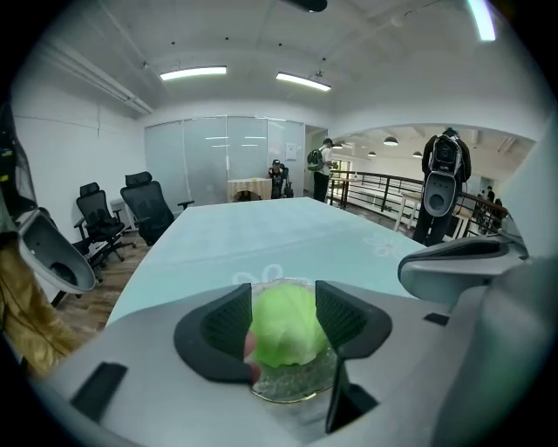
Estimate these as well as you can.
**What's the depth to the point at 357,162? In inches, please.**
roughly 146 inches

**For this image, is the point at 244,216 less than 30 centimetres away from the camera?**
no

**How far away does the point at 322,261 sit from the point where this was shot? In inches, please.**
roughly 11 inches

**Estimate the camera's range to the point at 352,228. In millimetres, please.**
roughly 445 millimetres

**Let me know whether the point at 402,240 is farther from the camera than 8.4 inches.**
yes

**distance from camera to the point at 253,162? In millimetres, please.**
roughly 3170 millimetres

